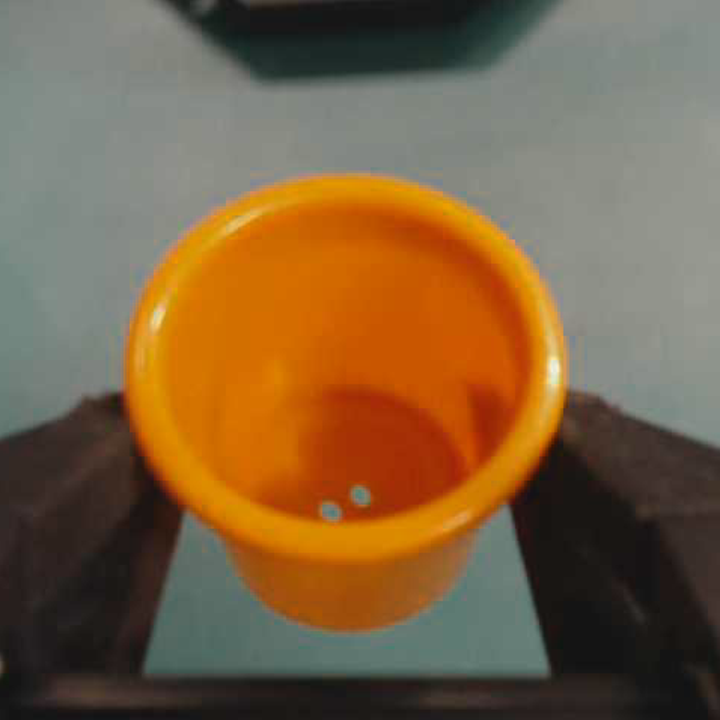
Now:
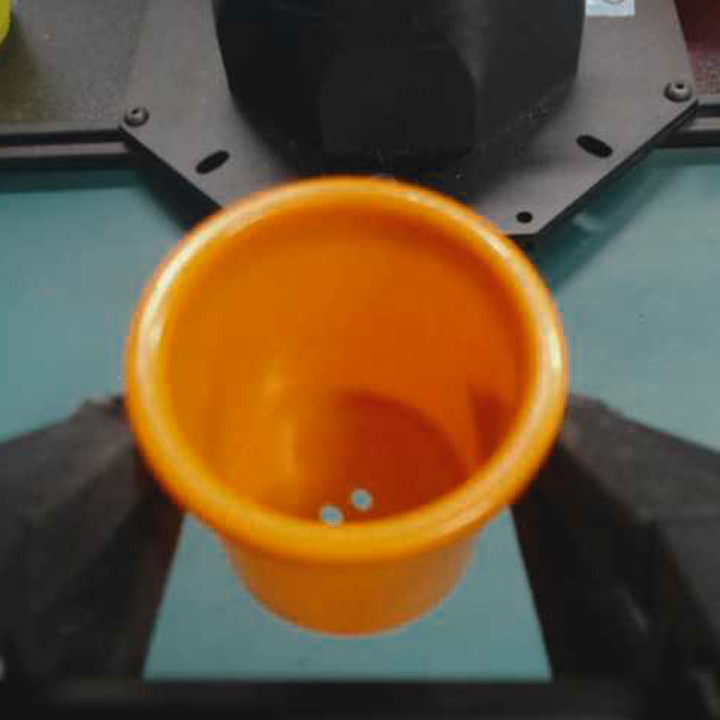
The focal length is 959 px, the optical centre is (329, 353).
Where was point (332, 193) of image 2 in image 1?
moved
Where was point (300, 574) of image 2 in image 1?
on the gripper
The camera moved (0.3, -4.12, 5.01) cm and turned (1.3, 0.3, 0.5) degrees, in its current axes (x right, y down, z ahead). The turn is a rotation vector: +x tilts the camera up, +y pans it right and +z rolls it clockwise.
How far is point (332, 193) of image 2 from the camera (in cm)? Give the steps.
Same point in image 1: it moved, so can't triangulate
Depth by eye ≈ 13.0 cm
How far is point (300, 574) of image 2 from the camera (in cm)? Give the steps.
Same point in image 1: it moves with the camera, so can't triangulate
Depth by eye ≈ 11.0 cm
